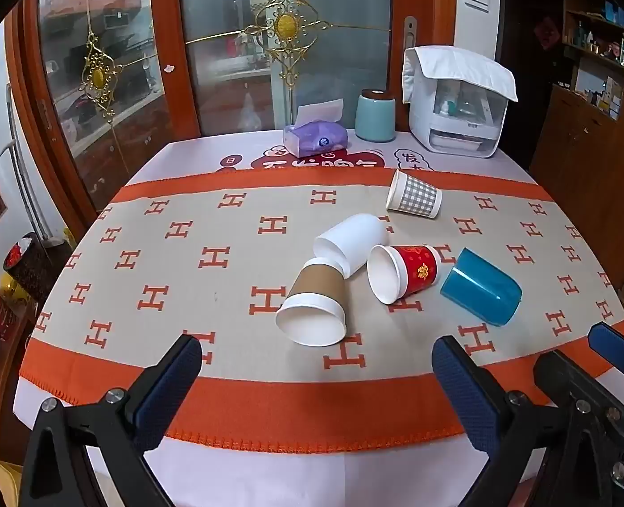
distance from camera to pixel <149, 288>, in cm? 35.5
Depth comparison between pixel <480, 79> and pixel <400, 375>: which is farther? pixel <480, 79>
Need the closer of pixel <204, 294> and pixel <489, 304> to the camera. pixel <489, 304>
